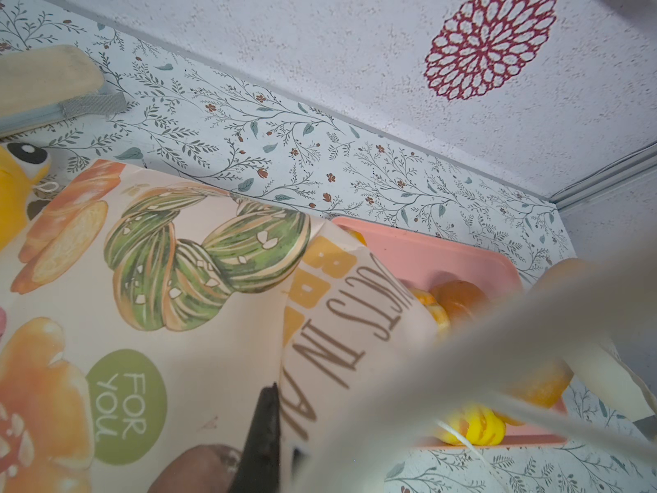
What's the camera depth reading for the point at x=69, y=412?
Answer: The camera is 8.8cm from the point at x=69, y=412.
Guess how far the point at x=78, y=342 is from the lens.
Answer: About 10.0cm from the camera.
For this image, determine the depth of the point at x=264, y=268.
Answer: Maybe 12.9cm.
